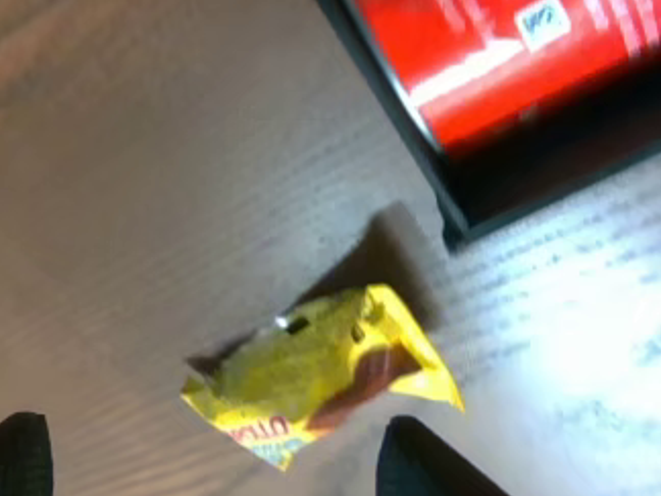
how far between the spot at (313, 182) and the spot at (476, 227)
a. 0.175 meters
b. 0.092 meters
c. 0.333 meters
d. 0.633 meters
b
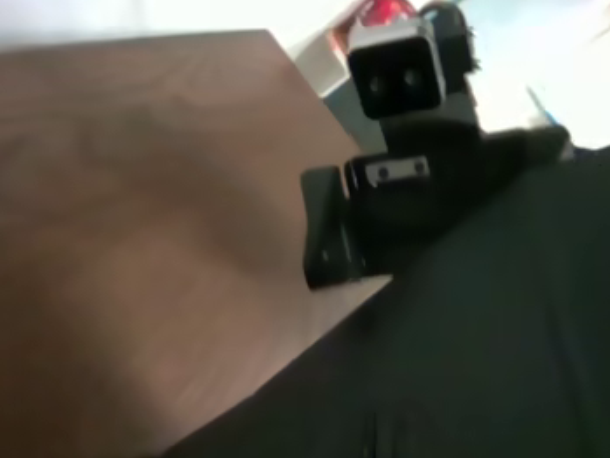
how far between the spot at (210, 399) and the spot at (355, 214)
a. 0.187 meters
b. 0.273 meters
a
